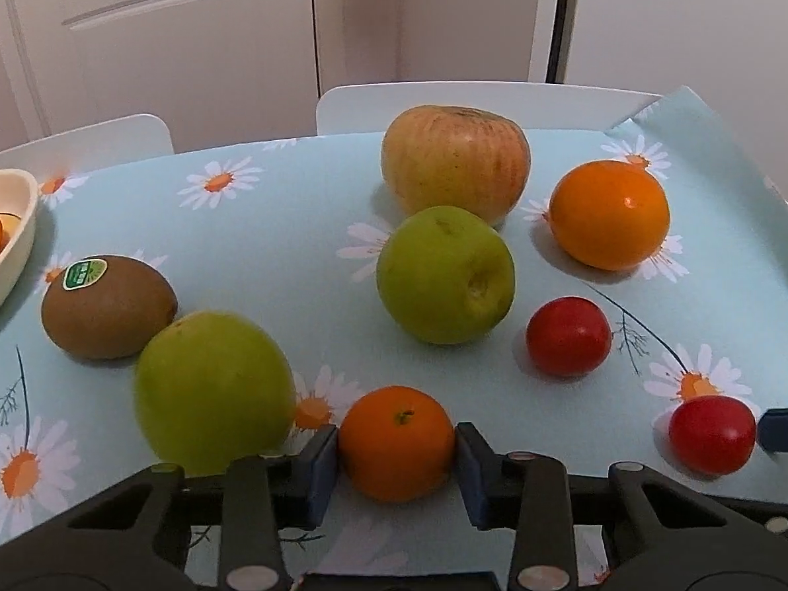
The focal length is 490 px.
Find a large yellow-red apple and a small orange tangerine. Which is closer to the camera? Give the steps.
Large yellow-red apple: at (455, 163), depth ≈ 20.6 cm
Small orange tangerine: at (397, 442), depth ≈ 13.3 cm
Depths: 13.3 < 20.6
Closer to the camera: small orange tangerine
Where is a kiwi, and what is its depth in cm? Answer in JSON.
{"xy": [109, 307], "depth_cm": 17.1}
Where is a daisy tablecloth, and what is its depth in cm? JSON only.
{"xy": [273, 223], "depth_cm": 25.4}
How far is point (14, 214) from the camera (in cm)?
25.7
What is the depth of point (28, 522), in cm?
13.7
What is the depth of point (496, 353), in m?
0.20
